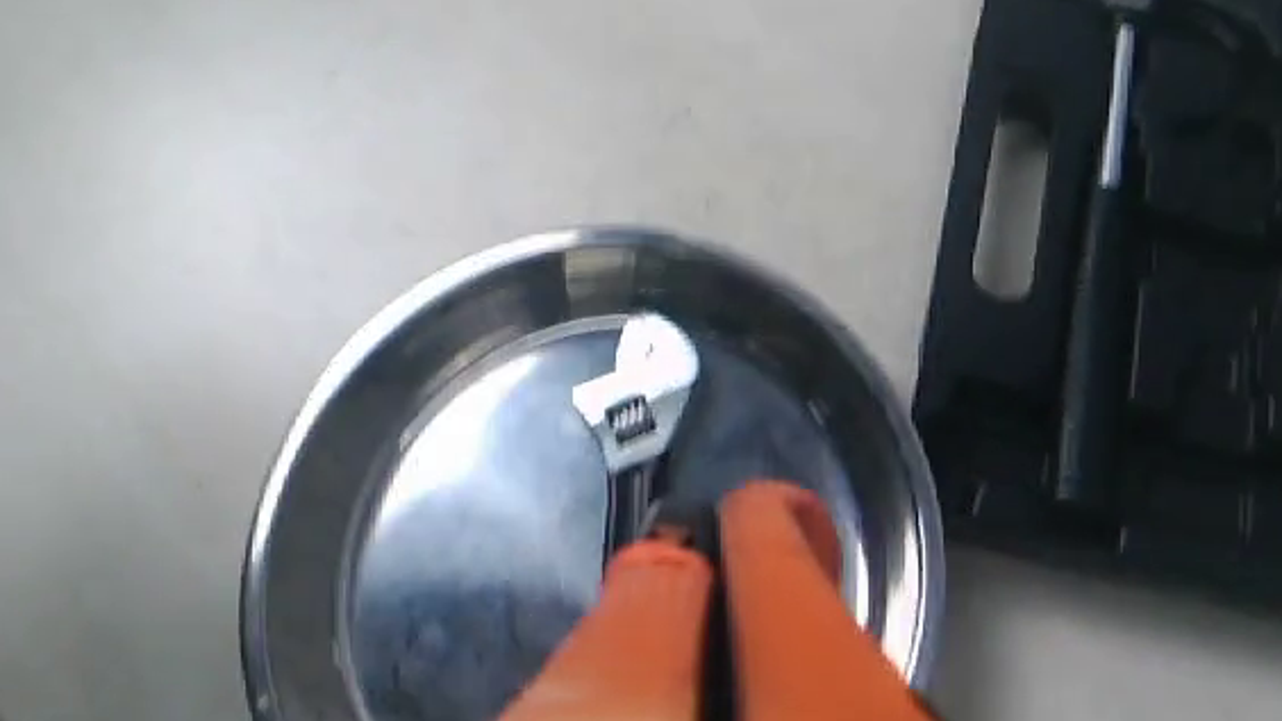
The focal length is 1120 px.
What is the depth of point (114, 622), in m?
0.415
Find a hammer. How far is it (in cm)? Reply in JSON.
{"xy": [1101, 233], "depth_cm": 45.0}
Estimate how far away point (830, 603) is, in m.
0.092
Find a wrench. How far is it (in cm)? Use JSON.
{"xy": [635, 412], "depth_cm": 42.4}
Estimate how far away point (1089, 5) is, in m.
0.502
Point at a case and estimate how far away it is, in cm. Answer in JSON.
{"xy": [969, 394], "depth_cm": 42.1}
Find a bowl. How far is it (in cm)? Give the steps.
Pixel: (285, 485)
Edges: (241, 585), (904, 416)
Apparent size = √((904 - 241)² + (585 - 416)²) = 684 px
Real size ≈ 23.6 cm
Depth = focal length · real size / apparent size = 1120 · 23.6 / 684 = 38.6 cm
